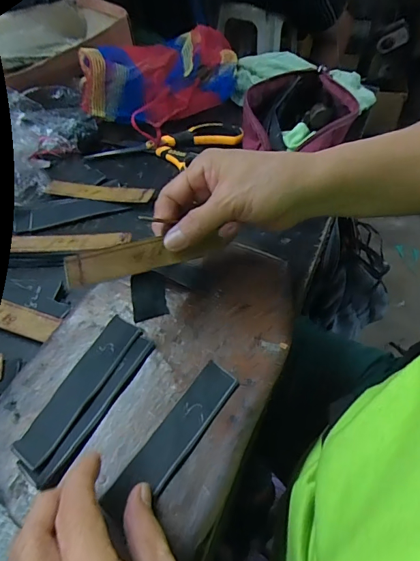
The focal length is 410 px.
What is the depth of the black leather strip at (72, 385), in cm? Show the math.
Endpoints: (132, 324), (22, 462)
Actual size ≈ 12.8 cm
Size in the image = √((132 - 22)² + (462 - 324)²) = 176 px
Distance = focal length × actual size / size in the image = 410 × 12.8 / 176 = 29.8 cm
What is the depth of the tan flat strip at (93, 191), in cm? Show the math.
Endpoints: (46, 188), (152, 197)
Actual size ≈ 12.3 cm
Size in the image = √((152 - 46)² + (197 - 188)²) = 106 px
Distance = focal length × actual size / size in the image = 410 × 12.3 / 106 = 47.6 cm
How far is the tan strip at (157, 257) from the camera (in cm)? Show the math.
Endpoints: (64, 273), (233, 237)
Actual size ≈ 13.0 cm
Size in the image = √((233 - 64)² + (273 - 237)²) = 173 px
Distance = focal length × actual size / size in the image = 410 × 13.0 / 173 = 30.8 cm
